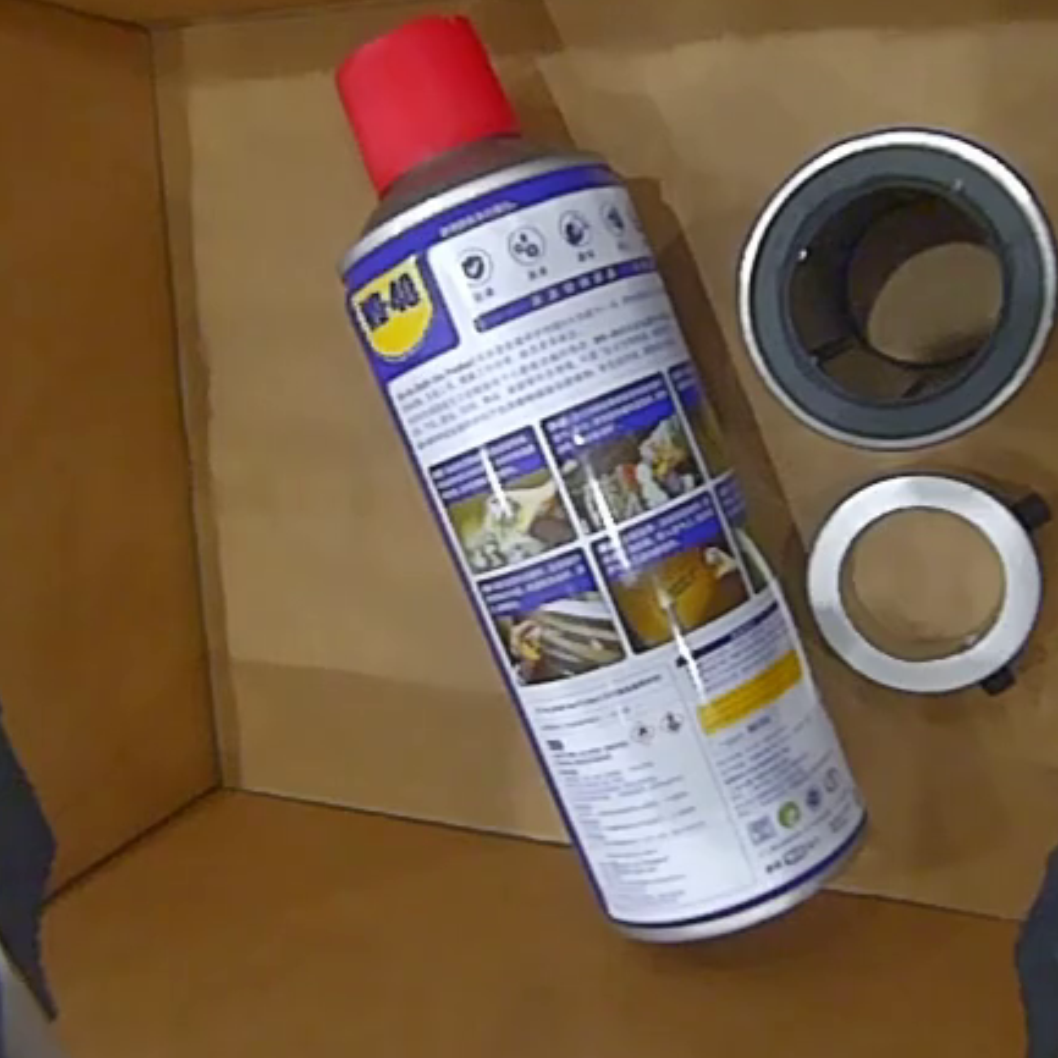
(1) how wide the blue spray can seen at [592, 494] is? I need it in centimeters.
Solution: 5.8 cm
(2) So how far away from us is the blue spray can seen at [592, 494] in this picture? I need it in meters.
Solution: 0.228 m
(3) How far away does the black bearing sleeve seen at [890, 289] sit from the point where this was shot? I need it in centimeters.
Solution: 25.5 cm
